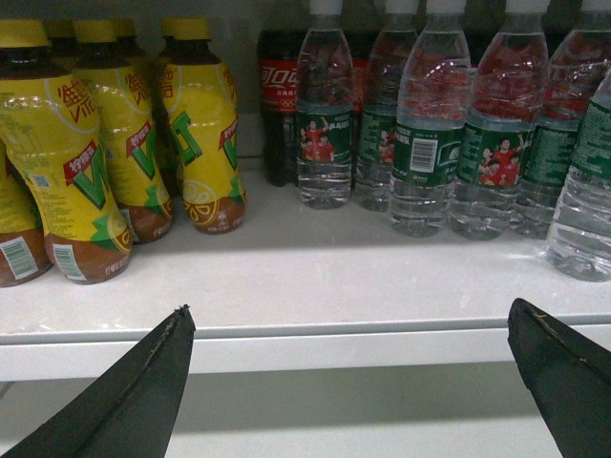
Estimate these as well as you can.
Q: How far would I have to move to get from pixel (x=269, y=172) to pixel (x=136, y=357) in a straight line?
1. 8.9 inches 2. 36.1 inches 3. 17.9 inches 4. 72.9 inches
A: 3.
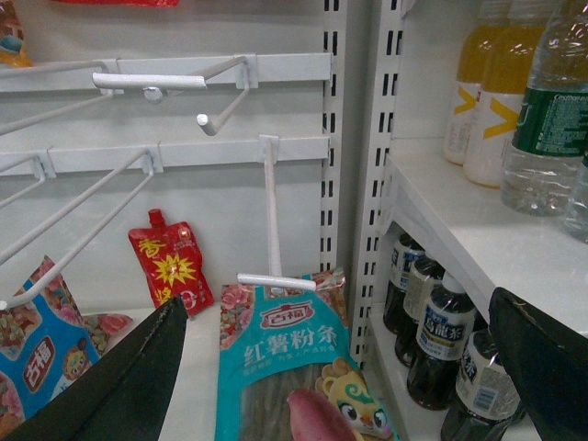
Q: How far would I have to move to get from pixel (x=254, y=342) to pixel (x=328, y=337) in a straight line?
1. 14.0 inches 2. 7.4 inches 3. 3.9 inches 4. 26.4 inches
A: 3.
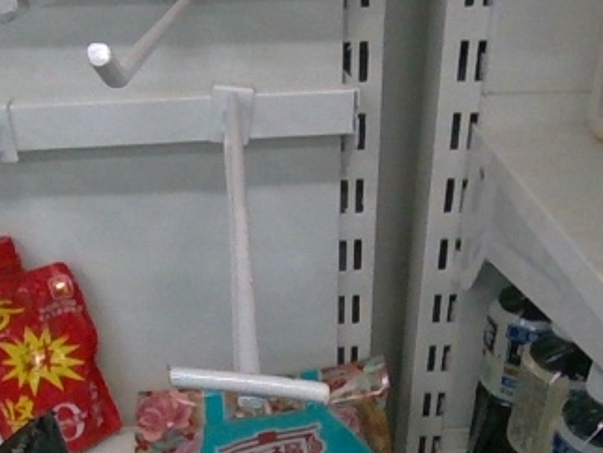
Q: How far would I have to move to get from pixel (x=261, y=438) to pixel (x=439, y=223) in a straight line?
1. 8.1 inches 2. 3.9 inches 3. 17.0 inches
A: 1.
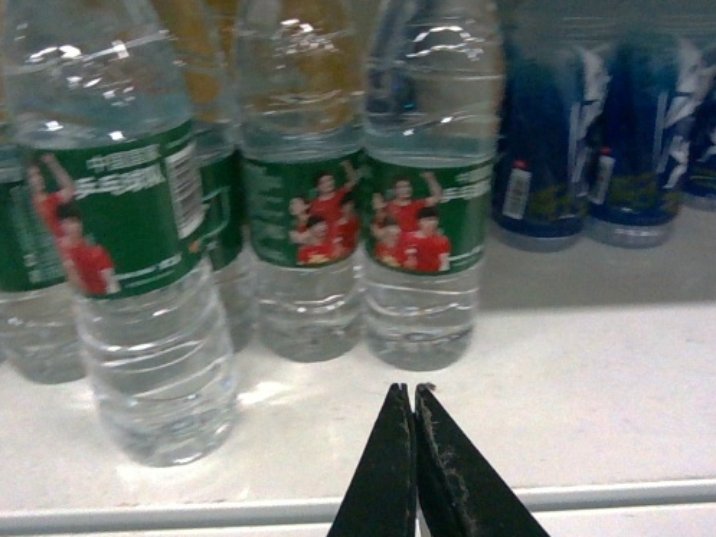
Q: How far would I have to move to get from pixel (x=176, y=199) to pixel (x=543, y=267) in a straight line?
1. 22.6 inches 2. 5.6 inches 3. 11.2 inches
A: 3.
